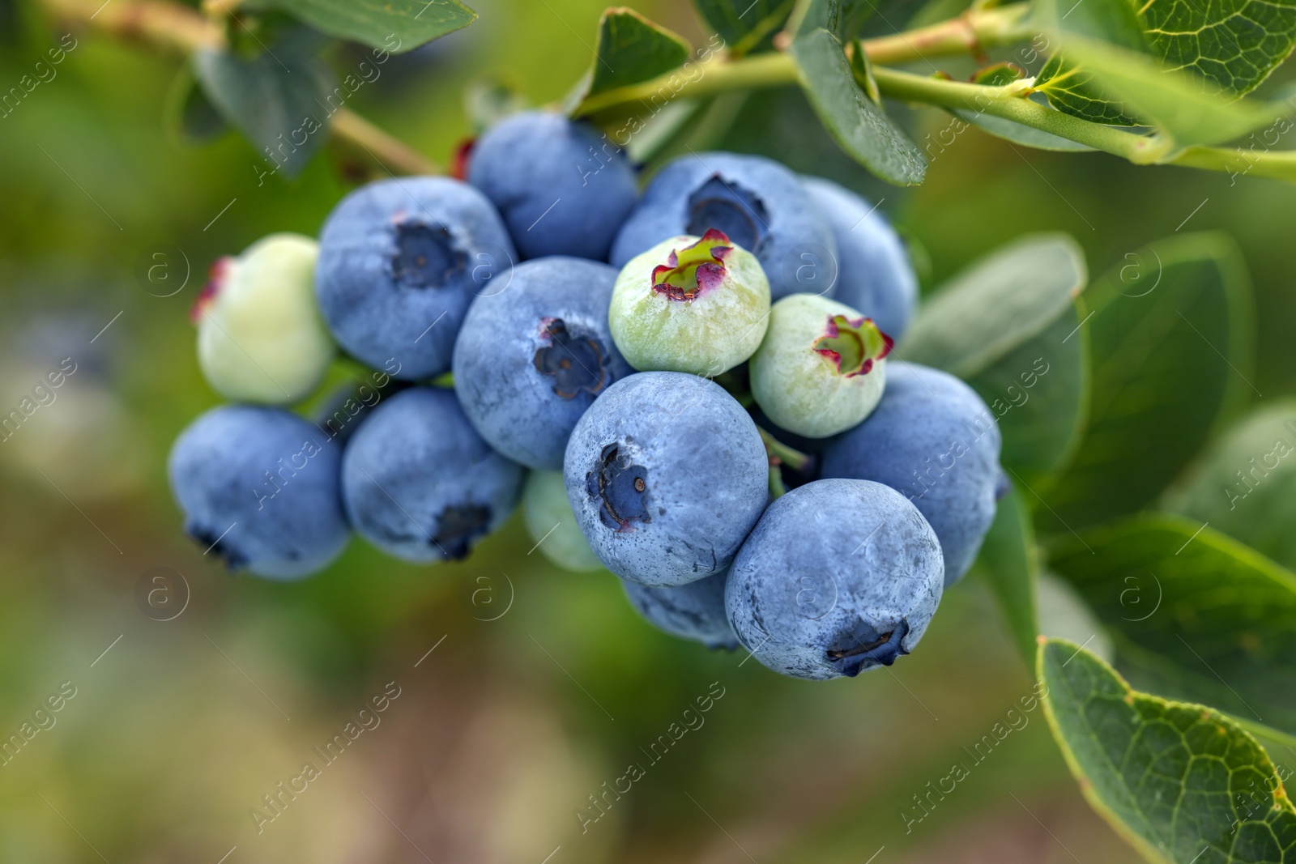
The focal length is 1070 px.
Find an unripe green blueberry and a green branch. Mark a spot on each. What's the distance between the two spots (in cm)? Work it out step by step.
Unripe green blueberry: at (263, 323), depth ~ 9.8 cm
Green branch: at (1019, 112), depth ~ 7.9 cm
Gap across the image ~ 6.4 cm
Depth gap = 9.8 - 7.9 = 1.9 cm
Total distance = sqrt(gap across the image**2 + depth gap**2) = sqrt(6.4**2 + 1.9**2) = 6.7 cm
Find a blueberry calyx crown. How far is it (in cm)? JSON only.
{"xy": [619, 488], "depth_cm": 7.5}
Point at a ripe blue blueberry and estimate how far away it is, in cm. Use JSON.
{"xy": [930, 457], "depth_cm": 8.2}
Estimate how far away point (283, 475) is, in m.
0.099
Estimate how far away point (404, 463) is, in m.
0.091
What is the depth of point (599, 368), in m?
0.083
